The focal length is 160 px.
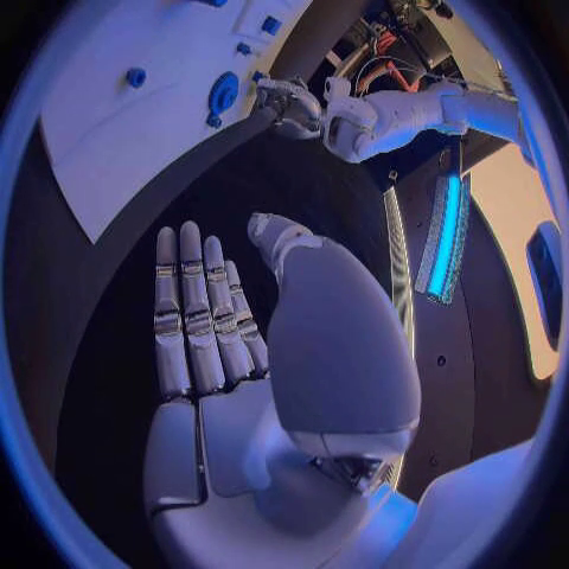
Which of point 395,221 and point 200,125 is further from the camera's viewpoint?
point 395,221

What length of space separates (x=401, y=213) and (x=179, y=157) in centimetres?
254.5

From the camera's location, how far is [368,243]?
1.373 meters

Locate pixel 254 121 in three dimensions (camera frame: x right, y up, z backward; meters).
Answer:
(-0.076, 0.388, -0.379)

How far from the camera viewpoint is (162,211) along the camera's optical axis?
0.851ft

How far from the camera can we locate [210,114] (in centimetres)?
19.0

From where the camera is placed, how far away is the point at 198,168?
0.980 feet

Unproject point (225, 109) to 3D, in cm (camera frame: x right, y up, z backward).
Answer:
(-8.9, 23.0, -19.4)

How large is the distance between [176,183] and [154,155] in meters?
0.113

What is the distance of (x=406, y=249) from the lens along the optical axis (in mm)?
1527

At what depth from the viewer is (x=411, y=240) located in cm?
150.6

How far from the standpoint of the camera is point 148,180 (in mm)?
163

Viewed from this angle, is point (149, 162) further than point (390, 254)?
No

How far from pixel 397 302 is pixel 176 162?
1811 millimetres

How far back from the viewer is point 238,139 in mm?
383

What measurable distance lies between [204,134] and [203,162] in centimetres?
9.2

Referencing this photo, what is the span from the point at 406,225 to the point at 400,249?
343mm

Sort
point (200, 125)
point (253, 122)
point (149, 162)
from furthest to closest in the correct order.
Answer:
1. point (253, 122)
2. point (200, 125)
3. point (149, 162)

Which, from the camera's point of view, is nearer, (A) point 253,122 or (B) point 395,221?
(A) point 253,122

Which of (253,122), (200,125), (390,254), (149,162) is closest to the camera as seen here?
(149,162)

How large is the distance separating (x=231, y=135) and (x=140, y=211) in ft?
0.891

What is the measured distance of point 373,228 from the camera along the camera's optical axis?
5.139 feet

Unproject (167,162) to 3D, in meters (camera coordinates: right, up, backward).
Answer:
(-0.171, 0.148, -0.182)
